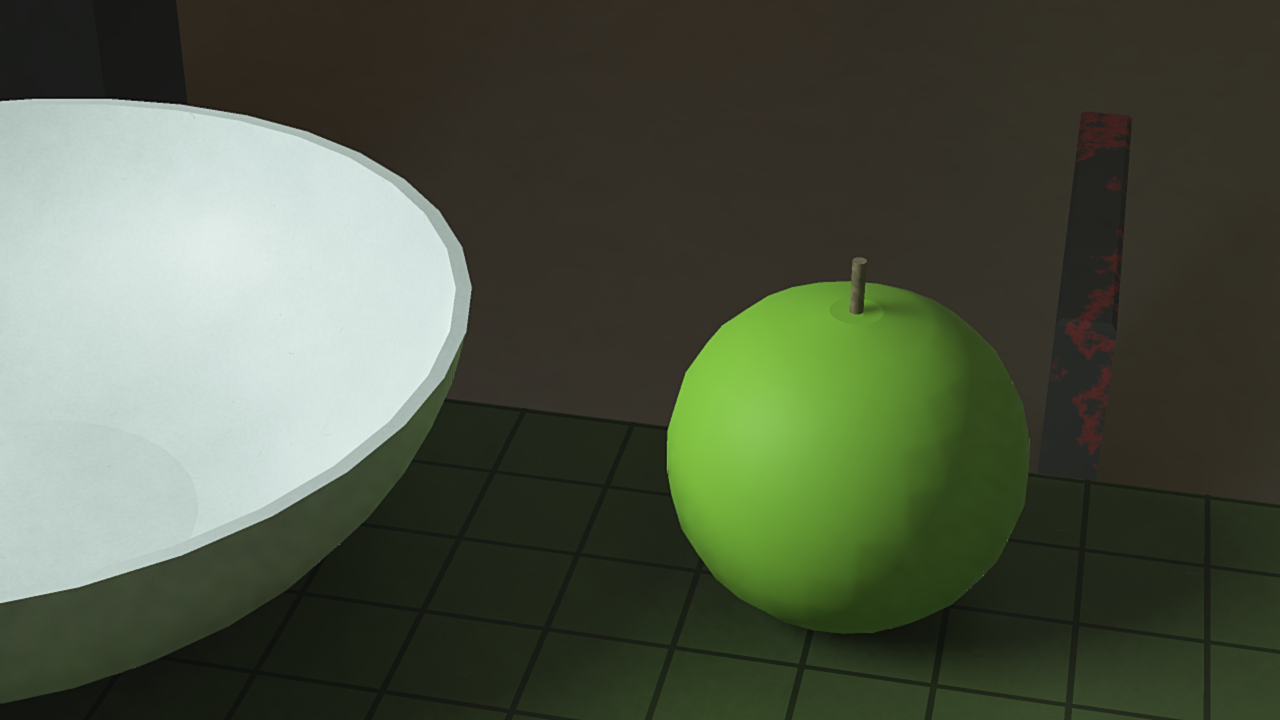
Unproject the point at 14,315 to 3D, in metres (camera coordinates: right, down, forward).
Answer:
(-0.137, -0.010, 0.476)

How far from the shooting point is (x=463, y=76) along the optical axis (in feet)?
8.527

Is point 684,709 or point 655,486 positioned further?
point 655,486

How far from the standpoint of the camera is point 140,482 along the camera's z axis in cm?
43.9

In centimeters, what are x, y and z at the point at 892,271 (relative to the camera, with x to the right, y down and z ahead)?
(25.5, -8.9, 218.9)

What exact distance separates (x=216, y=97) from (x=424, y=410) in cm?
223.7

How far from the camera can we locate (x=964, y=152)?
7.963 ft

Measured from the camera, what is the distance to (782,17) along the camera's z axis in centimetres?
276.4

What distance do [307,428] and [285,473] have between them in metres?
0.012

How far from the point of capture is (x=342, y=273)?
0.457 metres

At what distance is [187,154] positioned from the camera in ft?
1.567

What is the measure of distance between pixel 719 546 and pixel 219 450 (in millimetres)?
120

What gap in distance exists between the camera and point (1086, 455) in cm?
154.6

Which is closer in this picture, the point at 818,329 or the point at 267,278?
the point at 818,329

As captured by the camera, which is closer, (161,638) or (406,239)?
(161,638)

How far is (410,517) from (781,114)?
211.0cm

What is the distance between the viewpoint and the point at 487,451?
0.456 metres

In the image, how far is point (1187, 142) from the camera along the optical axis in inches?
96.57

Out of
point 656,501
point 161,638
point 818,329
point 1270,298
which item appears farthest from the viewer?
point 1270,298

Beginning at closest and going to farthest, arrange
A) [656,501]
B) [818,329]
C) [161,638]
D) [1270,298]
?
[161,638], [818,329], [656,501], [1270,298]

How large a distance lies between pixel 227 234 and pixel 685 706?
0.160 m

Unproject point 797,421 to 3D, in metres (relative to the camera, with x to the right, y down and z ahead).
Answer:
(0.027, 0.011, 0.371)

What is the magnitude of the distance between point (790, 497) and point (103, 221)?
0.625ft
